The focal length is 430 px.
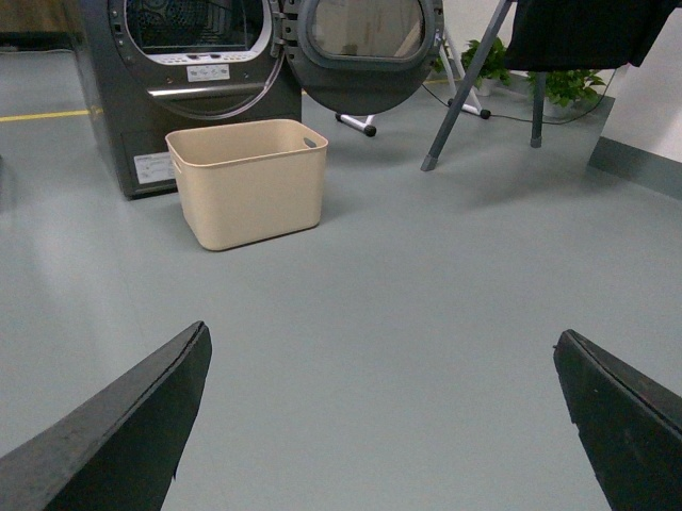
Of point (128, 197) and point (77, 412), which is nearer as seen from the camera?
point (77, 412)

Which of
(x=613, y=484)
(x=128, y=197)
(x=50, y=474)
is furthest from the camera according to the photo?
(x=128, y=197)

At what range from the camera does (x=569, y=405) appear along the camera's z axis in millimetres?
96

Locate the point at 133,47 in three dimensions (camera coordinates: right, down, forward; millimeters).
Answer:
(-511, -531, 1043)

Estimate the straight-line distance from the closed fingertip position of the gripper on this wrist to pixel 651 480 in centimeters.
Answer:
5.6

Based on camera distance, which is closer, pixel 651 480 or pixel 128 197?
pixel 651 480

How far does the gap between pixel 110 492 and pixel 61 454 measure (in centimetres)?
1.0

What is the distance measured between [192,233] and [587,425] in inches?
45.71

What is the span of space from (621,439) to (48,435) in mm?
99

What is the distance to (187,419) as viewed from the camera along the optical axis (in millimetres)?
89

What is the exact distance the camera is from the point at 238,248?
110.7 centimetres

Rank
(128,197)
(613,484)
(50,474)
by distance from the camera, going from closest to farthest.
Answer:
(50,474), (613,484), (128,197)

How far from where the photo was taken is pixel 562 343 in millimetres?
100

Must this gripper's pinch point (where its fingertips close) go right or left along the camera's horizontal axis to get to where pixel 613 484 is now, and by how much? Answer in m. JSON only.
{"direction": "right", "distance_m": 0.042}

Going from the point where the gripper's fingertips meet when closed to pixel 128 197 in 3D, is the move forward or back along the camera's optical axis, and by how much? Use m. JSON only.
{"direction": "forward", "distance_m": 1.129}

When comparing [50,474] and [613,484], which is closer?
[50,474]

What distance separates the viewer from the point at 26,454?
0.200 feet

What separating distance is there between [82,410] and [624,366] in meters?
0.10

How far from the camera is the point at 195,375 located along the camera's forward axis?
9.2 cm

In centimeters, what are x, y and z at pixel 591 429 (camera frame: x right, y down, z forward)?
(5.1, 3.4, 8.6)

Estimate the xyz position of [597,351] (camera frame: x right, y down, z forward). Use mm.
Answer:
(54, 19, 89)

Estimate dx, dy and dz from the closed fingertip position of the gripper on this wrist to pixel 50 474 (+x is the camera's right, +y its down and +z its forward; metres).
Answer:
(-0.050, 0.011, -0.044)

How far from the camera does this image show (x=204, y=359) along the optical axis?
0.10 m

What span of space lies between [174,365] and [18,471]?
2.8cm

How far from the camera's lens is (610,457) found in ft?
0.27

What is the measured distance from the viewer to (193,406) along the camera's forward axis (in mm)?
92
